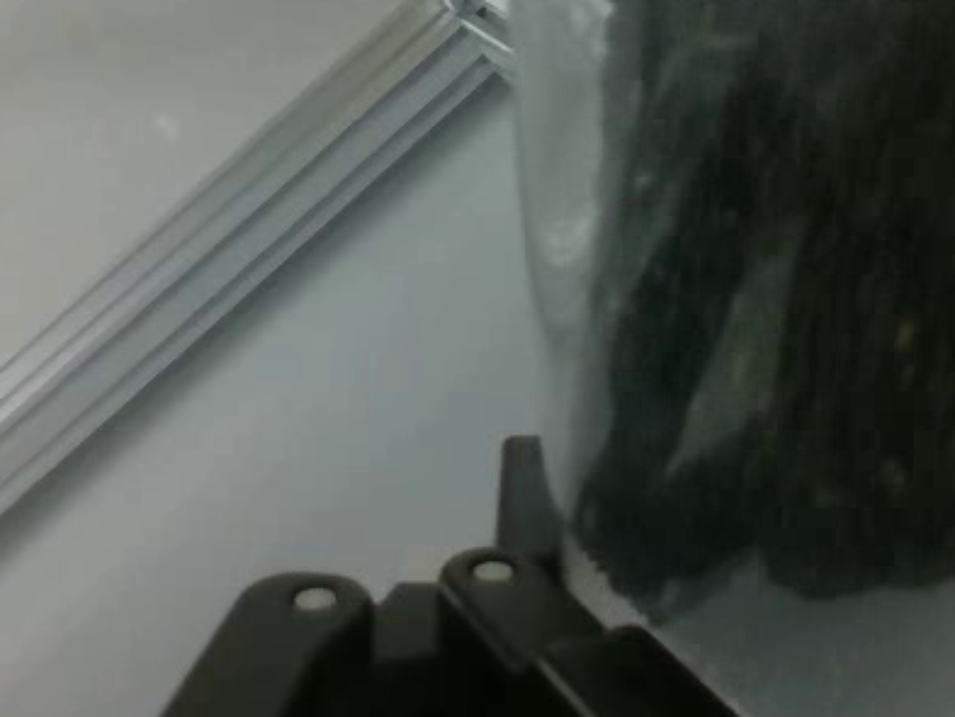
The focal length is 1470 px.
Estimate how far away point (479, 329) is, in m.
0.905
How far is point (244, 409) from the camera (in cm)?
94.9
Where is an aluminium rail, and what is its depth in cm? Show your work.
Position in the image: (115, 358)
Endpoints: (54, 321), (125, 401)
Span in pixels = √((125 - 54)² + (401 - 321)²) = 107 px
Actual span ≈ 7.1 cm
Depth = focal length × actual span / span in pixels = 1470 × 7.1 / 107 = 97.5 cm
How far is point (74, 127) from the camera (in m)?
1.217
